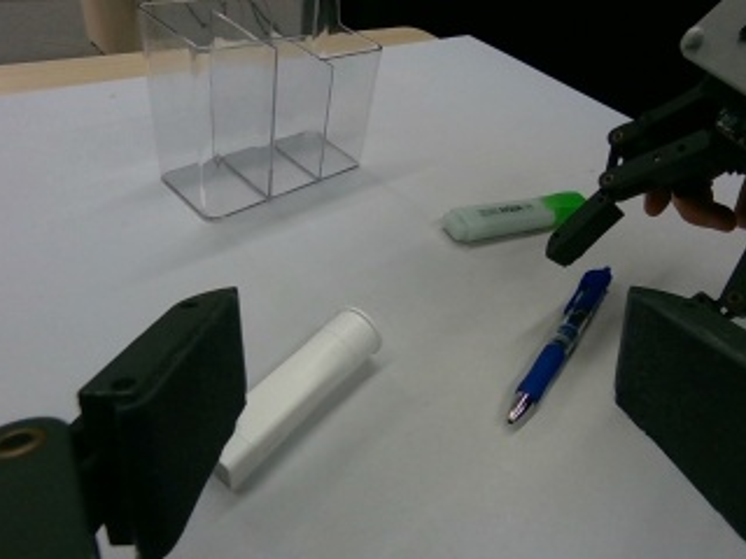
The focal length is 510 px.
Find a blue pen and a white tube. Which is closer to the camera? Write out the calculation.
Blue pen: pixel (581, 308), depth ≈ 28.9 cm
White tube: pixel (320, 366), depth ≈ 21.1 cm
Comparison: 21.1 < 28.9
Closer: white tube
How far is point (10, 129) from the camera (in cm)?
32.5
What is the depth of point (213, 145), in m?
0.265
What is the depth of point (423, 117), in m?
0.453
